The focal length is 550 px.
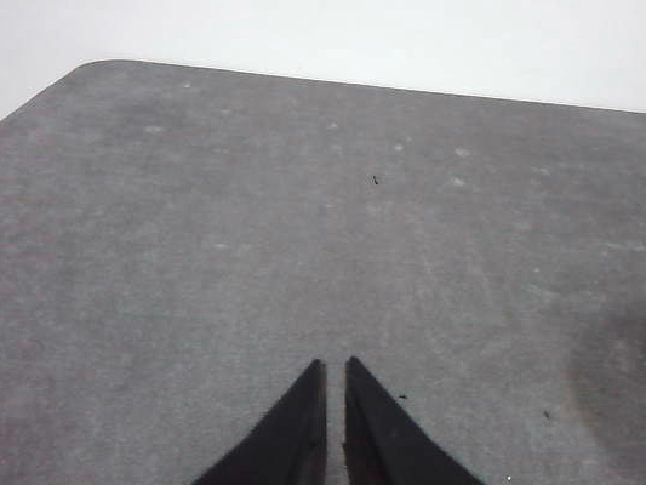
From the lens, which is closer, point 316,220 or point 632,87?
point 316,220

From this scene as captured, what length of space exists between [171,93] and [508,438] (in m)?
0.509

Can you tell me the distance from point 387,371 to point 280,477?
21.7 cm

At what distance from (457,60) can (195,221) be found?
0.451 metres

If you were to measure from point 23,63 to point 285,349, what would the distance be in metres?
0.601

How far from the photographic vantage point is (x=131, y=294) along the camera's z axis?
322mm

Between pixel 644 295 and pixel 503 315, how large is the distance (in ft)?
0.366

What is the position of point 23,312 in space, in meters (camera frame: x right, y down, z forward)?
(-0.161, 0.038, 0.302)

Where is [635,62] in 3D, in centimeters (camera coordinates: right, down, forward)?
(39.8, -23.0, 69.6)

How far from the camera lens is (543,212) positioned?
45.8cm

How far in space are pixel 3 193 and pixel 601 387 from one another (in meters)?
0.412

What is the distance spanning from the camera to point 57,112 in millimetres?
541

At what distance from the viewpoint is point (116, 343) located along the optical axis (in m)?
0.288

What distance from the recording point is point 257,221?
40.4 centimetres

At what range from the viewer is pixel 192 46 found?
0.687 metres

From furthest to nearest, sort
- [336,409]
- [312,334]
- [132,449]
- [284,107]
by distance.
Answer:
[284,107], [312,334], [336,409], [132,449]

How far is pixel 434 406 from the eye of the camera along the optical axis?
0.888ft

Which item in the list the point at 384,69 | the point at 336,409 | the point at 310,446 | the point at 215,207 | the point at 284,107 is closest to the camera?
the point at 310,446

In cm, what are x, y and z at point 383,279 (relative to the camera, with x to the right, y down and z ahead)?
(4.0, 2.4, 35.7)

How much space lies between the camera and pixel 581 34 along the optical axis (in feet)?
2.219

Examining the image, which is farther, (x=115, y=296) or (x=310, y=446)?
(x=115, y=296)

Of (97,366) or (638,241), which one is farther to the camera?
(638,241)

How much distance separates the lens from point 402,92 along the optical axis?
0.700m
